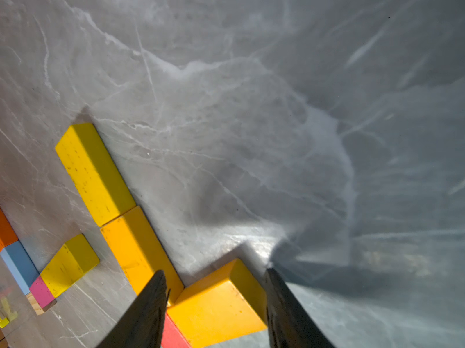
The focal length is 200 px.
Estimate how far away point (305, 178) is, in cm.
8.1
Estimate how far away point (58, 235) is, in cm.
19.7
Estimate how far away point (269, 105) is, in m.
0.080
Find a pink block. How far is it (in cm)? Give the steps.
Pixel: (41, 293)
Opposite edges: (34, 282), (48, 303)
Size in the image = sqrt((48 - 34)^2 + (303 - 282)^2) = 25 px
Physical size: about 2.8 cm
Distance = focal length * physical size / size in the image = 200 * 2.8 / 25 = 22.4 cm
